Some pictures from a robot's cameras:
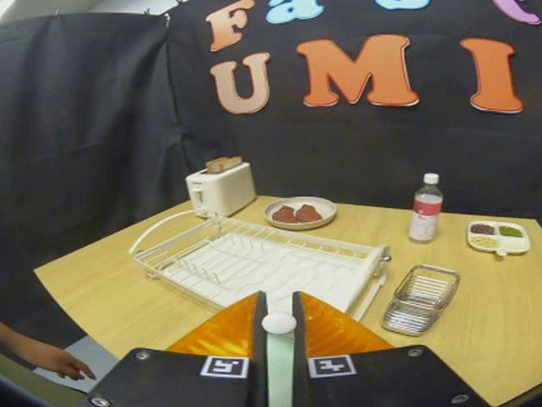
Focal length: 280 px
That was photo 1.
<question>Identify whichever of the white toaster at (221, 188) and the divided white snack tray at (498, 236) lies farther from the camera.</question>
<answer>the white toaster</answer>
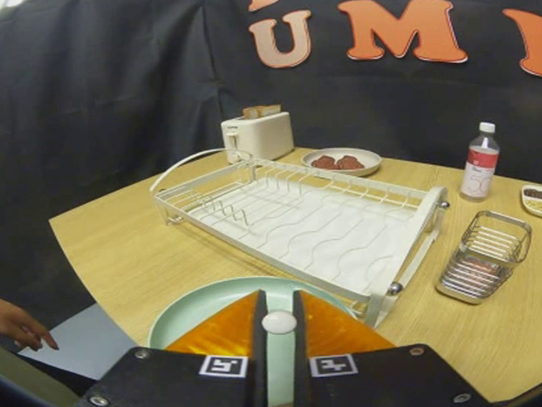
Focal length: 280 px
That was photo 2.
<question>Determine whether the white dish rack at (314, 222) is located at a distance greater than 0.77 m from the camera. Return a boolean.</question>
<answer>false</answer>
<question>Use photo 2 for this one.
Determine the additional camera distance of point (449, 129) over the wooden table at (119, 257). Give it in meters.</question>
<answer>0.204 m</answer>
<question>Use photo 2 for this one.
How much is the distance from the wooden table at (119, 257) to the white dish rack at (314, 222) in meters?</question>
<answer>0.337 m</answer>
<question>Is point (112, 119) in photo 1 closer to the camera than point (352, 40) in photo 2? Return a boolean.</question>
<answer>false</answer>
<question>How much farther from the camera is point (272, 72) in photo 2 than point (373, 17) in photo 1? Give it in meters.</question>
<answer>0.349 m</answer>
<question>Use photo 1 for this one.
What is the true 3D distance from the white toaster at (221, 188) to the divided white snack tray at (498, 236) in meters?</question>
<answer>0.713 m</answer>
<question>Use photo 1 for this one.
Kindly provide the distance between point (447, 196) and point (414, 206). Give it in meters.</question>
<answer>0.279 m</answer>
